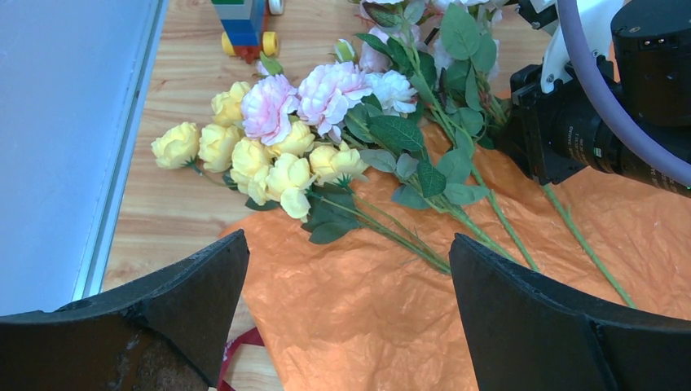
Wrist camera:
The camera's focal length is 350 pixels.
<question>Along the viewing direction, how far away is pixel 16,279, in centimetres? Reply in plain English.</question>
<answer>The camera is separated from pixel 16,279 by 32.7 cm.</answer>
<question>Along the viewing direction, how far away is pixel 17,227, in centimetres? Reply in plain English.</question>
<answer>The camera is separated from pixel 17,227 by 32.6 cm.</answer>
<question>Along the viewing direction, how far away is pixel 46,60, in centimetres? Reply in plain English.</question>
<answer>The camera is separated from pixel 46,60 by 35.0 cm.</answer>
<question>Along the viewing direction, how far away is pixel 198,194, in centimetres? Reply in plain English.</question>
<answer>The camera is separated from pixel 198,194 by 37.6 cm.</answer>
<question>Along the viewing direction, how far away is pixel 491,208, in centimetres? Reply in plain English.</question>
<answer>The camera is separated from pixel 491,208 by 36.3 cm.</answer>
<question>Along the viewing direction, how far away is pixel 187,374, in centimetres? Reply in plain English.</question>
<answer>The camera is separated from pixel 187,374 by 9.3 cm.</answer>
